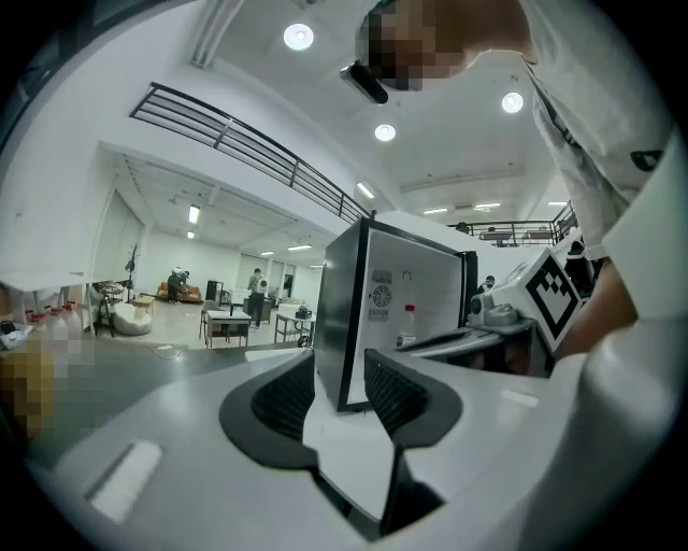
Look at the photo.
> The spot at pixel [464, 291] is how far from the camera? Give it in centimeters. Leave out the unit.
50.1
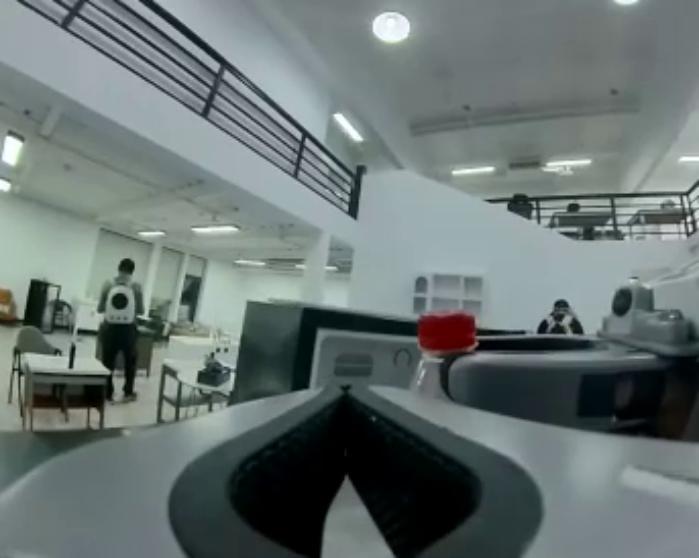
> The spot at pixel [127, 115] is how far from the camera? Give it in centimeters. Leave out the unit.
213.9
